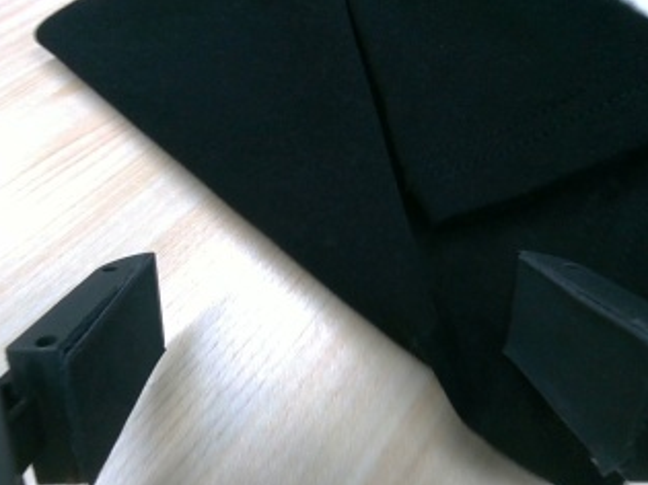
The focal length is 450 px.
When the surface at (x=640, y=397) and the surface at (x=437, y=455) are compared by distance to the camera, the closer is the surface at (x=640, y=397).
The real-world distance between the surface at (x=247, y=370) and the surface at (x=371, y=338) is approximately 3.4 centimetres.
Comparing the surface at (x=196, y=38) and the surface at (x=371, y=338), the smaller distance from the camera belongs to the surface at (x=371, y=338).
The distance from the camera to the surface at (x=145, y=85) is 15.9 centimetres.
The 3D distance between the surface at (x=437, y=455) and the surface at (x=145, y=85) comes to 15.0 centimetres.
